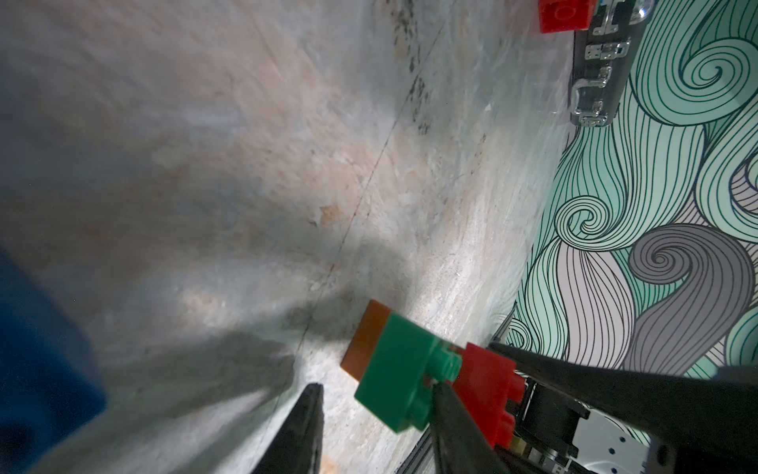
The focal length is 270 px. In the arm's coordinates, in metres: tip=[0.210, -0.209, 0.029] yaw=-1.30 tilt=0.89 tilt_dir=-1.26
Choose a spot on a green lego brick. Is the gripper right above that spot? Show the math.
Green lego brick: at (414, 359)
Spot straight below the gripper: (374, 392)
Offset right in the picture ≈ 0.010 m
Offset up in the picture ≈ 0.013 m
Picture right, in the arm's axes = (cos(yaw), sin(yaw)) = (cos(-1.30), sin(-1.30)) = (0.267, -0.964)
Picture up, in the arm's axes = (-sin(yaw), cos(yaw)) = (0.964, 0.267)
Move = offset right × picture right + offset up × picture up = 0.010 × (0.267, -0.964) + 0.013 × (0.964, 0.267) = (0.015, -0.006) m
New position = tip + move = (0.210, -0.209) + (0.015, -0.006) = (0.225, -0.215) m
Distance to move = √(0.015² + (-0.006)²) = 0.016 m
Lined up (within 0.02 m)? 0.016 < 0.02, so yes
